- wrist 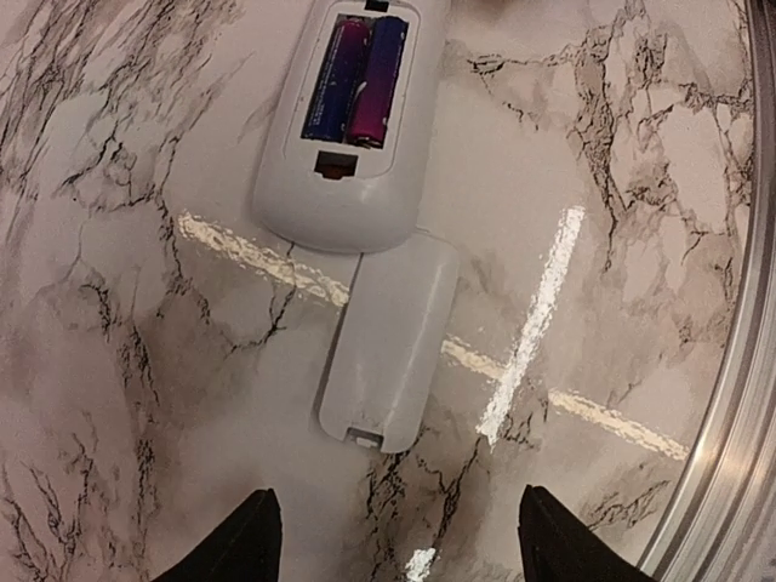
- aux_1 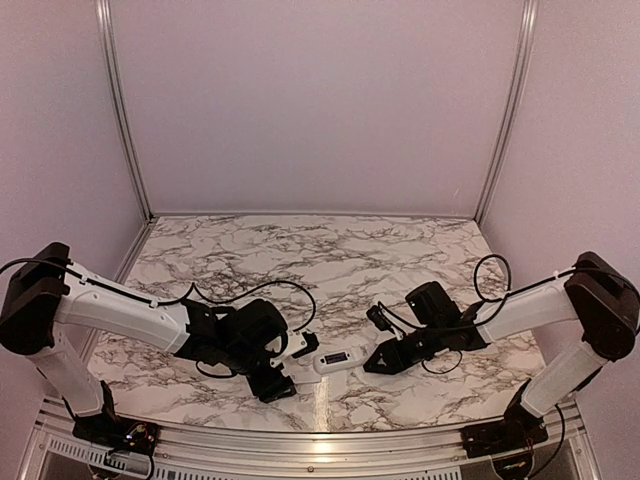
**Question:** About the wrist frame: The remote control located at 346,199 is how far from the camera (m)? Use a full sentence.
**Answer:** The remote control located at 346,199 has a depth from the camera of 0.096 m.

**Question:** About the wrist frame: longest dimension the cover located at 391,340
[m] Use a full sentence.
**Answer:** The true length of the cover located at 391,340, not its pixel size, is 0.061 m.

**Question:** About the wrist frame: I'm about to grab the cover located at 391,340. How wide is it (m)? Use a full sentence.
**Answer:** The span of the cover located at 391,340 from edge to edge is 0.028 m.

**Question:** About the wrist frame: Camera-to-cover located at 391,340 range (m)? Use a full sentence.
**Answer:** The distance from the camera to the cover located at 391,340 is 0.113 m.

